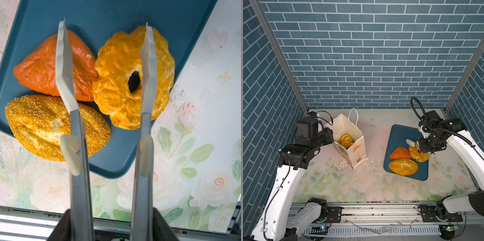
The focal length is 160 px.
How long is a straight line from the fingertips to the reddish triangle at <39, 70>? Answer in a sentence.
The reddish triangle at <39, 70> is 20.5 centimetres away.

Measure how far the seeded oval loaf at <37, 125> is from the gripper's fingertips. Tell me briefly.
17.8 centimetres.

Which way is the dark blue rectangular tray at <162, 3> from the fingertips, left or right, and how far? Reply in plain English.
For the dark blue rectangular tray at <162, 3>: 8.7 centimetres to the right.

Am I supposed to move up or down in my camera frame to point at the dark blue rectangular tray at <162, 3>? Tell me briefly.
Up, in the camera frame.

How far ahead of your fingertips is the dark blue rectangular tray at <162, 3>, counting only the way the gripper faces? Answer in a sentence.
That'd be 24.8 centimetres.

